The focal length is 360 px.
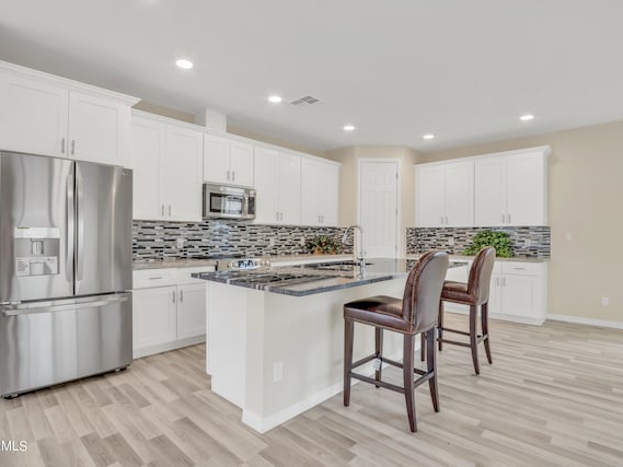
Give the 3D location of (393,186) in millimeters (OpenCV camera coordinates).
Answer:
(1373, -791, 6046)

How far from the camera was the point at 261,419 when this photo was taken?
2082 mm

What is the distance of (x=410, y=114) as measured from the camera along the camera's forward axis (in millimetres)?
4458

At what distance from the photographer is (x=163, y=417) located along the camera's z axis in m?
2.24

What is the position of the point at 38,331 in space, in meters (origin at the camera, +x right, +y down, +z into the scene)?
(-1.98, 0.72, 2.52)

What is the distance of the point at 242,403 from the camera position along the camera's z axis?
2340mm

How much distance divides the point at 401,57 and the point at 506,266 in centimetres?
347

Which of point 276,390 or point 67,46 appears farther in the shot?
point 67,46

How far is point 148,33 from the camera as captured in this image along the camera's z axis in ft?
8.61

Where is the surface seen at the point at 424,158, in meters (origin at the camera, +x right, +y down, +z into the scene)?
(2.04, -1.37, 6.56)

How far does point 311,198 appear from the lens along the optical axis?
18.6 feet

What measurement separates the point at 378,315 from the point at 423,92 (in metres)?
2.61

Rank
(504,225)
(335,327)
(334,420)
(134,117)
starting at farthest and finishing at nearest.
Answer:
(504,225) > (134,117) > (335,327) > (334,420)

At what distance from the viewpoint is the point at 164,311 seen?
347 centimetres

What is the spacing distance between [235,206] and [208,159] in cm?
66

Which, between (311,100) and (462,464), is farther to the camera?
(311,100)

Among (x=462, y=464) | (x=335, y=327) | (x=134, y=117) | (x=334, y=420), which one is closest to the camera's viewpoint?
(x=462, y=464)

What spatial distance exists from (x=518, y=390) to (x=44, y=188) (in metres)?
3.86

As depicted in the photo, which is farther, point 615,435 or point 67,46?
point 67,46

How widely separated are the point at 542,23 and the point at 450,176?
3.46 metres

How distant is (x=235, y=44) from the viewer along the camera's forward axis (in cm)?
280

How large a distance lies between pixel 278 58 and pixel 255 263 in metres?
2.08

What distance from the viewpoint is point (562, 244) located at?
16.9 ft
